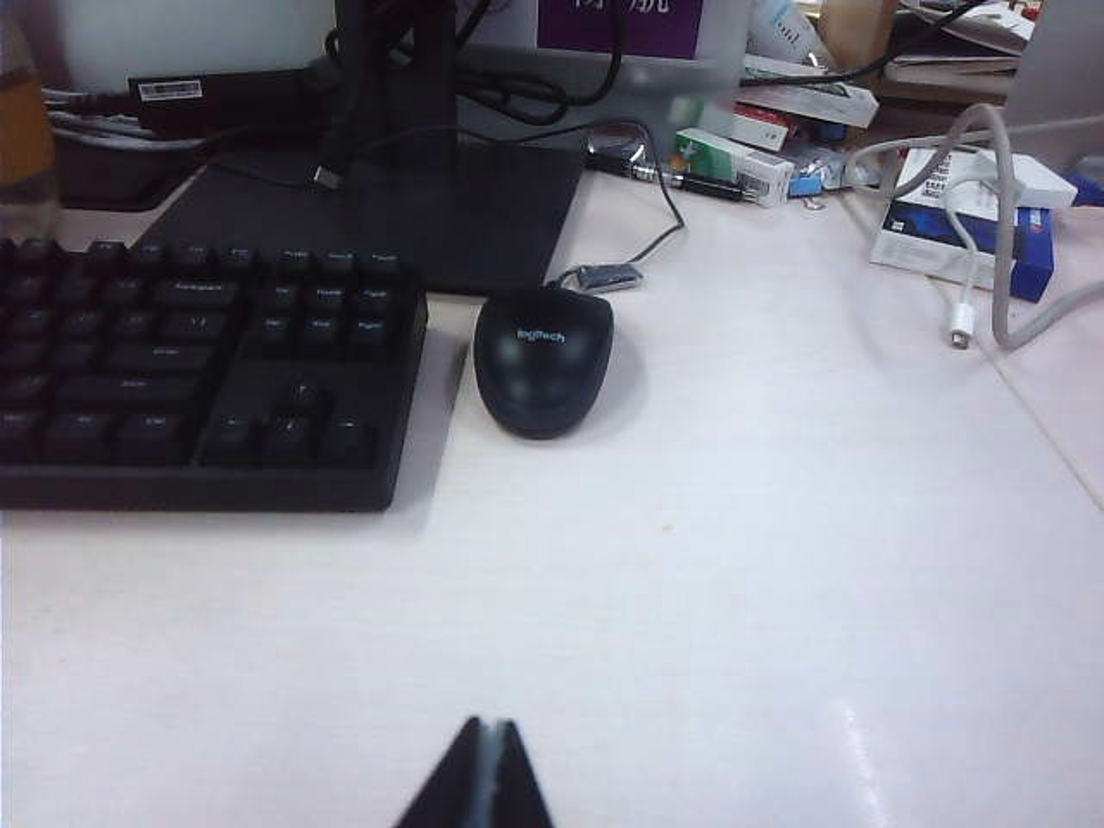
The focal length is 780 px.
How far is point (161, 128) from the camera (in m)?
0.538
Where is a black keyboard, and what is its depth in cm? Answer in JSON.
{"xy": [192, 371], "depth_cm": 29.7}
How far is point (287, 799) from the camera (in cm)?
20.6
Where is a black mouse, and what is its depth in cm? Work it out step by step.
Location: (540, 357)
Edges: (473, 347), (605, 374)
Size in the image = sqrt((605 - 473)^2 + (374 - 347)^2) = 135 px
True size: about 5.8 cm
Distance = focal length * true size / size in the image = 780 * 5.8 / 135 = 33.5 cm
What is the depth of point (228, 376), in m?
0.306
